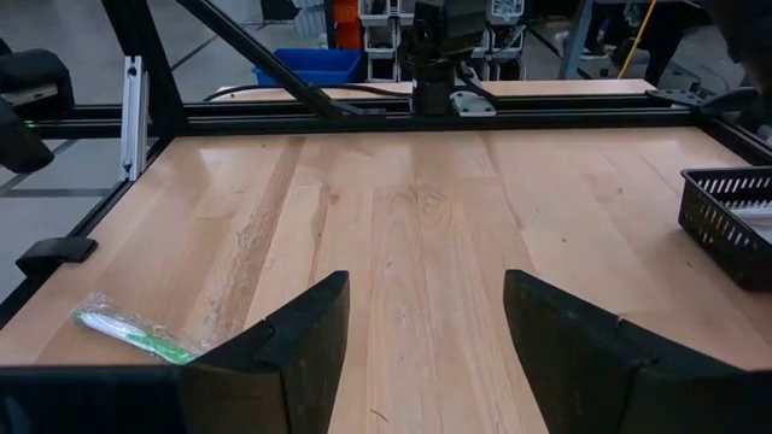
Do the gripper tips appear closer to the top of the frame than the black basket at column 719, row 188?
no
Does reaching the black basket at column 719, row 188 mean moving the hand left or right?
right
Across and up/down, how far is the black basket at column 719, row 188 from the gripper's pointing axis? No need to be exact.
right: 29 centimeters, down: 4 centimeters
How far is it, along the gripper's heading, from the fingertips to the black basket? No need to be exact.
25 centimeters
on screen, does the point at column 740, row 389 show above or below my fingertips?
below
